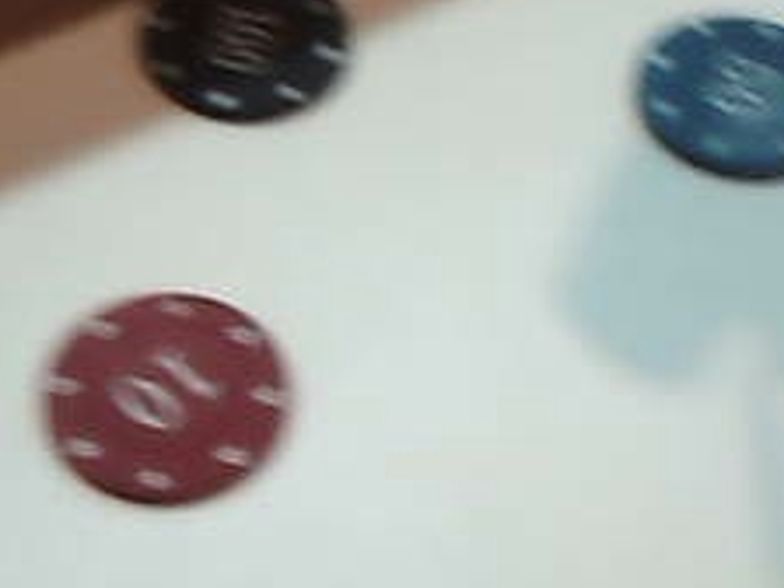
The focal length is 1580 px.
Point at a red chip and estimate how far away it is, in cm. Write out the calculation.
Pixel: (162, 390)
Endpoints: (47, 399), (288, 399)
Apparent size = 288 - 47 = 241 px
Real size ≈ 3.7 cm
Depth = focal length * real size / apparent size = 1580 * 3.7 / 241 = 24.3 cm
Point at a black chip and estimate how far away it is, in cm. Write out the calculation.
Pixel: (239, 36)
Endpoints: (145, 42), (348, 42)
Apparent size = 348 - 145 = 203 px
Real size ≈ 3.7 cm
Depth = focal length * real size / apparent size = 1580 * 3.7 / 203 = 28.8 cm
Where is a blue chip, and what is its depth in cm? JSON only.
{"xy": [747, 99], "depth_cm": 28.6}
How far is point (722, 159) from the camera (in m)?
0.278
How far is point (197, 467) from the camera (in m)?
0.239
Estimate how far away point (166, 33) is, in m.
0.290
